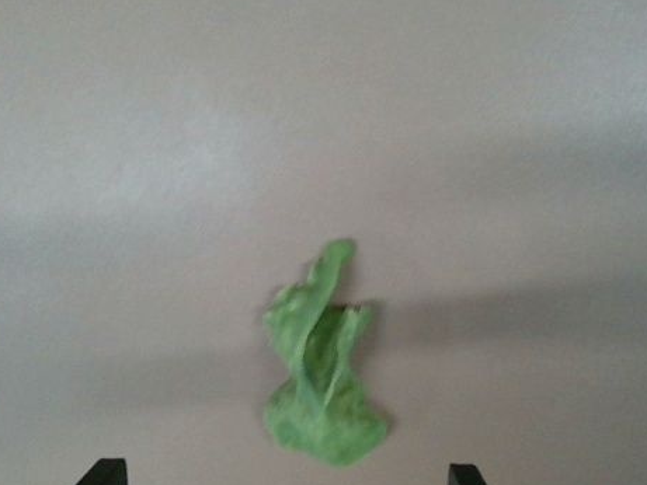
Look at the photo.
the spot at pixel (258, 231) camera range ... 32 cm.
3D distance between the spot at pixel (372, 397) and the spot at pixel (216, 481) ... 12 cm.
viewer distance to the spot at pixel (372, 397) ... 32 cm.
